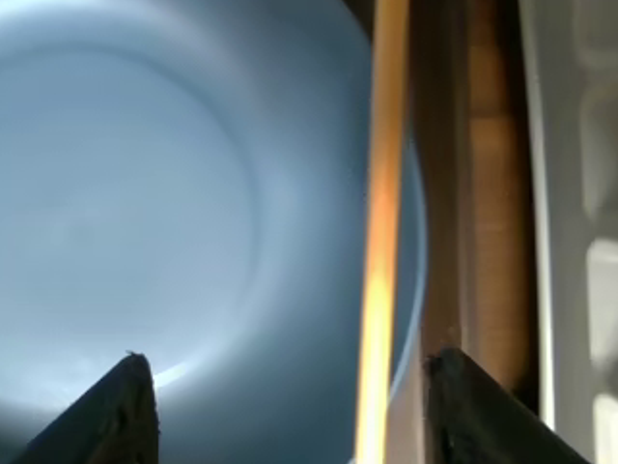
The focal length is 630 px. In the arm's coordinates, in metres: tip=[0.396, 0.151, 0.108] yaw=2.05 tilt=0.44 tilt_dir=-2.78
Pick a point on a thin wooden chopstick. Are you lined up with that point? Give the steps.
Thin wooden chopstick: pixel (389, 122)
Going straight down, the gripper lands at: (263, 290)
Offset right in the image ≈ 0.028 m
Offset up in the image ≈ 0.048 m
Image right, in the arm's axes = (cos(yaw), sin(yaw)) = (cos(2.05), sin(2.05)) = (-0.461, 0.887)
Image up, in the arm's axes = (-sin(yaw), cos(yaw)) = (-0.887, -0.461)
Move = offset right × image right + offset up × image up = 0.028 × (-0.461, 0.887) + 0.048 × (-0.887, -0.461) = (-0.055, 0.003) m
Goal = tip + move = (0.396, 0.151) + (-0.055, 0.003) = (0.341, 0.154) m
Length of the move = √((-0.055)² + 0.003²) = 0.055 m
Lined up (within 0.02 m)? 0.055 ≥ 0.02, so no
